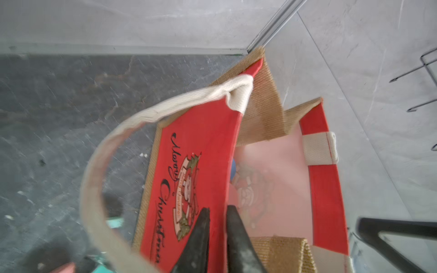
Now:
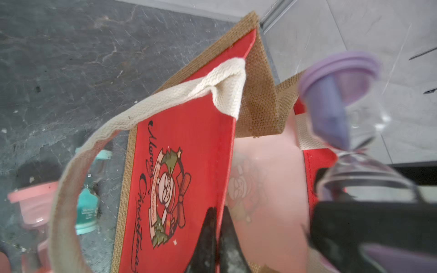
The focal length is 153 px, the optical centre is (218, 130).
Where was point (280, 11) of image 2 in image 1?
[265, 40]
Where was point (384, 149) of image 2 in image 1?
[378, 161]
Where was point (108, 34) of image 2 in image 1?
[108, 90]
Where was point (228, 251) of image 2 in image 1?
on the gripper
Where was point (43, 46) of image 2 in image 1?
[44, 116]
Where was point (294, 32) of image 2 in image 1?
[280, 58]
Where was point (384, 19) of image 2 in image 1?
[361, 46]
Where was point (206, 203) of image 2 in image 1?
moved
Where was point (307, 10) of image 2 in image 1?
[290, 39]
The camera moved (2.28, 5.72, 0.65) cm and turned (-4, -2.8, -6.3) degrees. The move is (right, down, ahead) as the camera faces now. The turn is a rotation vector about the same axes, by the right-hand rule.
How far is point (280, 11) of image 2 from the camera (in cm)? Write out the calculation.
Match in image 1: (265, 40)
Lens distortion: small, but non-square pixels can throw off triangulation
Depth ~ 53.4 cm
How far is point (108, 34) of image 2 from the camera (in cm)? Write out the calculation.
Match in image 1: (108, 90)
Lens distortion: small, but non-square pixels can throw off triangulation
Depth ~ 29.1 cm
